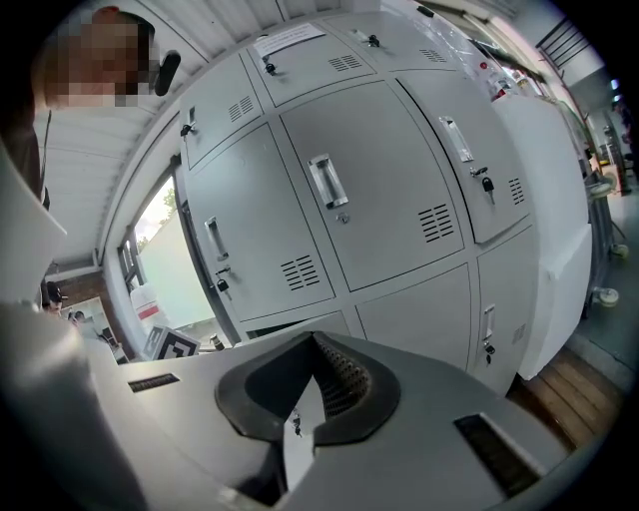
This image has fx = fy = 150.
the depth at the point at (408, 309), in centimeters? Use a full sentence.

From the viewpoint of this photo, the point at (408, 309) is 27.8 centimeters away.

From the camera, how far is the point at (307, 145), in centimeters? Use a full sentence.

The camera is separated from the point at (307, 145) by 26.4 centimeters.

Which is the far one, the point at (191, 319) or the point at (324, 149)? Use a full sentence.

Of the point at (191, 319) and the point at (324, 149), the one with the larger depth is the point at (191, 319).

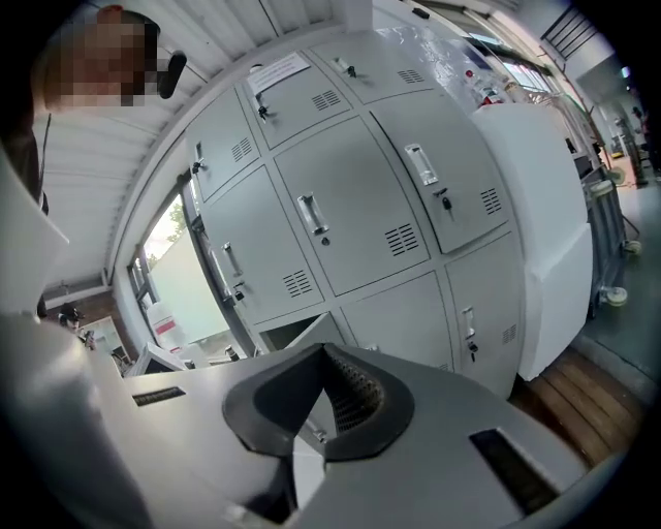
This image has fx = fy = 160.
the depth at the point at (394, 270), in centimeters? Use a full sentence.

From the viewpoint of this photo, the point at (394, 270) is 36.7 centimeters away.

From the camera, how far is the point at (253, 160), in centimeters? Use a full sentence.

The camera is separated from the point at (253, 160) by 38.1 centimeters.

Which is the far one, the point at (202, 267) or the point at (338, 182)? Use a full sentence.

Of the point at (202, 267) and the point at (338, 182), the one with the larger depth is the point at (202, 267).

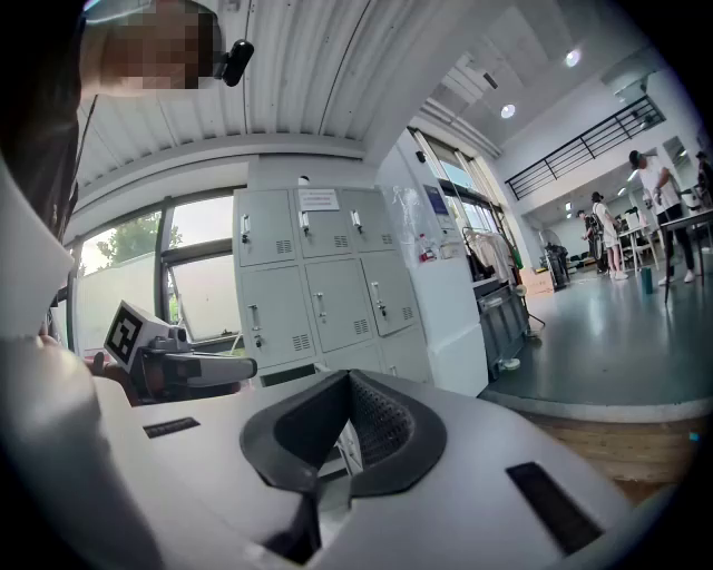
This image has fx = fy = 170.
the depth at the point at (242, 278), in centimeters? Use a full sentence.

From the viewpoint of this photo, the point at (242, 278) is 66.0 centimeters away.

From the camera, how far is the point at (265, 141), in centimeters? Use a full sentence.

The camera is separated from the point at (265, 141) by 116.2 centimeters.

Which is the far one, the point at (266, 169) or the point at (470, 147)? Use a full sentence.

Of the point at (266, 169) and the point at (470, 147), the one with the larger depth is the point at (470, 147).

